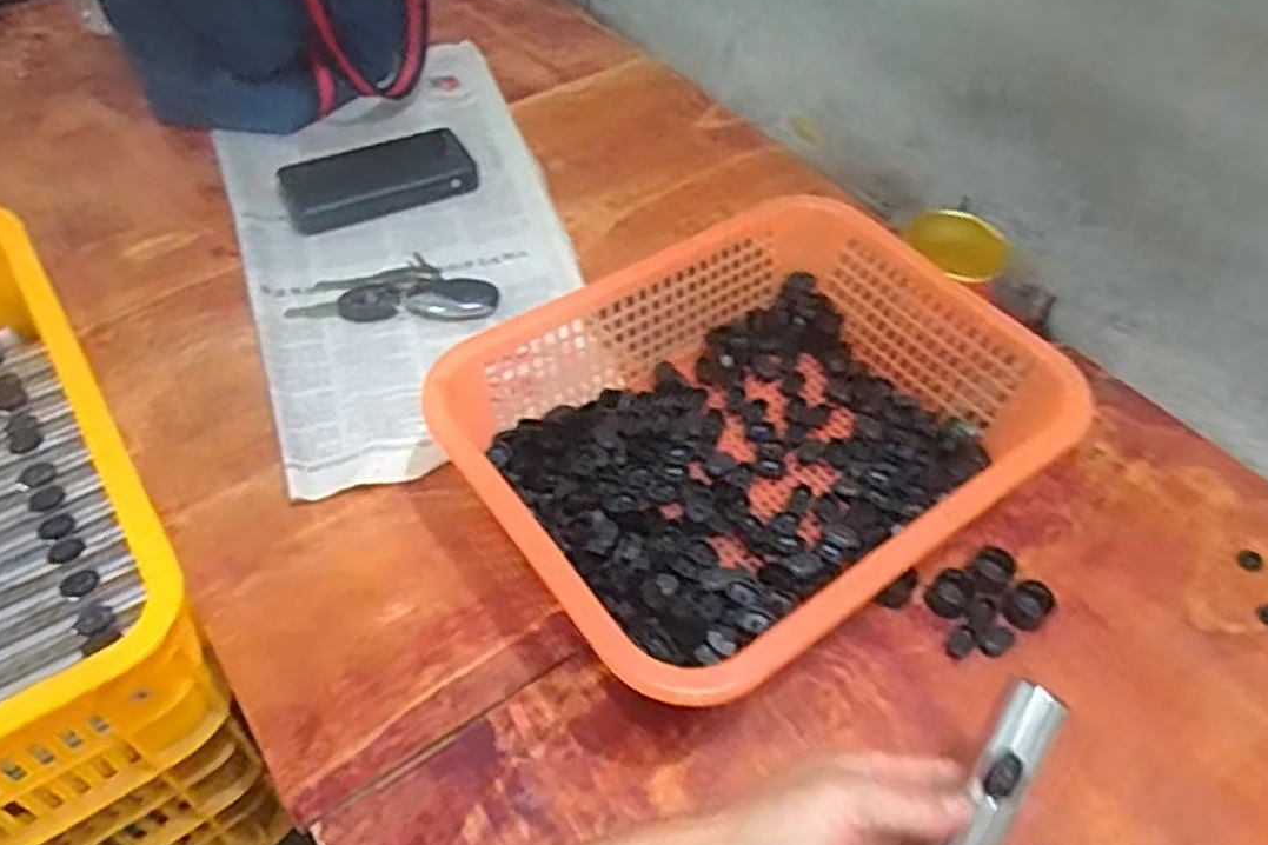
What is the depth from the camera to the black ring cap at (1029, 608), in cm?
52.1
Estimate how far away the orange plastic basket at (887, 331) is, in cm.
54.5
